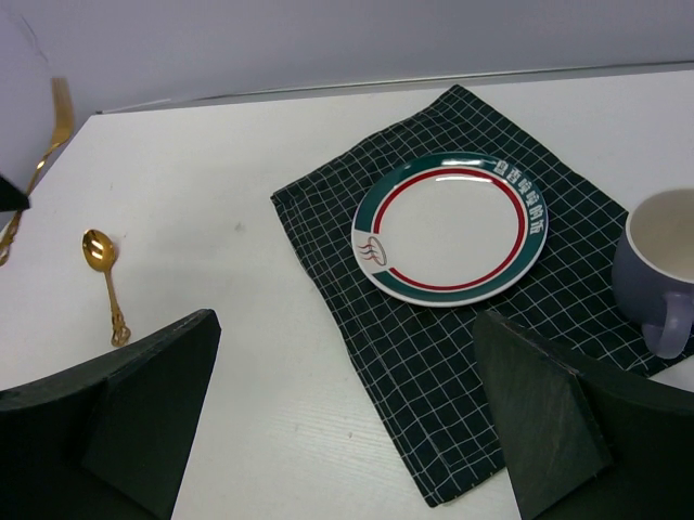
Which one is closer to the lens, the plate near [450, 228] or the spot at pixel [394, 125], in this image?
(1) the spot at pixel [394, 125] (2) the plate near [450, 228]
(2) the plate near [450, 228]
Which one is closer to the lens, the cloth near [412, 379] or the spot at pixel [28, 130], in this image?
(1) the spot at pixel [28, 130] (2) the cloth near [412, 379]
(2) the cloth near [412, 379]
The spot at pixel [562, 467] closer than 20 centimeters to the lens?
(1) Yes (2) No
(1) Yes
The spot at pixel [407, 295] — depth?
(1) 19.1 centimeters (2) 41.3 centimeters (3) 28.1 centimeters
(2) 41.3 centimeters
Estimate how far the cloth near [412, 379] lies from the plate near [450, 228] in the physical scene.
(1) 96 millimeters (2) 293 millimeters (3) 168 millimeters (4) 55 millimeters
(3) 168 millimeters
